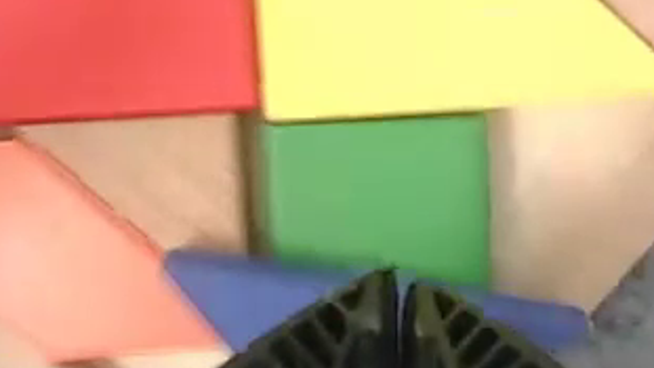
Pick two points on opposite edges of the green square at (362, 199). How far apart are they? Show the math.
Physical size ≈ 3.8 cm
Endpoints: (259, 199), (488, 199)
Size in the image = 488 − 259 = 229 px
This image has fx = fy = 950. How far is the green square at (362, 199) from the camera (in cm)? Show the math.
Distance = focal length × physical size / size in the image = 950 × 3.8 / 229 = 15.8 cm
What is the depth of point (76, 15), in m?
0.150
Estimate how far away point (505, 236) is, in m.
0.161
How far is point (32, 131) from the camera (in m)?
0.154
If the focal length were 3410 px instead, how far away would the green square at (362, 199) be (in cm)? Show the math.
Distance = focal length × physical size / size in the image = 3410 × 3.8 / 229 = 56.6 cm
